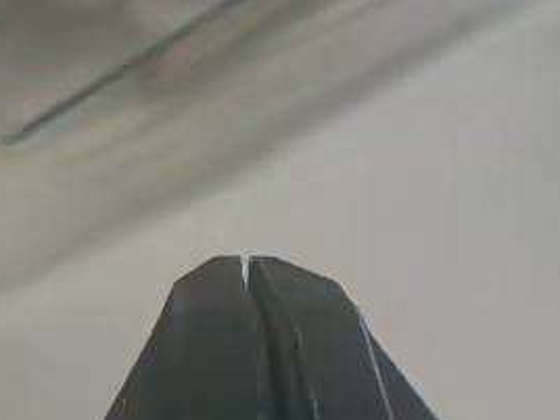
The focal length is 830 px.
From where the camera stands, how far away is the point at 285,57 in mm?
238

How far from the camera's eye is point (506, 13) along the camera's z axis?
26.8cm

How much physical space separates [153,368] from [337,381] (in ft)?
0.051

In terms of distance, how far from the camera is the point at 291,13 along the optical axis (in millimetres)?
250

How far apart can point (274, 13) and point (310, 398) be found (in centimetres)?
19.7

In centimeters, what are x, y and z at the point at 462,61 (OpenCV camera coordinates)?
(5.3, -4.3, 25.0)

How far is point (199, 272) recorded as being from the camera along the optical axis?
8.4 centimetres

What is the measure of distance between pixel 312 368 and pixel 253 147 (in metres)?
0.149

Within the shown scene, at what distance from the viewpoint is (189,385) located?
66 mm

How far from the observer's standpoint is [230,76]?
229 millimetres

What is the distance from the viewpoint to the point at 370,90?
235 mm

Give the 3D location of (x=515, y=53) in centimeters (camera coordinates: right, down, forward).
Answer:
(6.9, -4.7, 25.6)

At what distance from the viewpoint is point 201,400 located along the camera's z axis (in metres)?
0.065

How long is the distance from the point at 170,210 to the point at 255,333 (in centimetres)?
12.7

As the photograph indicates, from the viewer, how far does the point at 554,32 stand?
265mm

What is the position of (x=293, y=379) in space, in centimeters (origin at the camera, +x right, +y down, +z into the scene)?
(0.1, 1.4, 6.9)
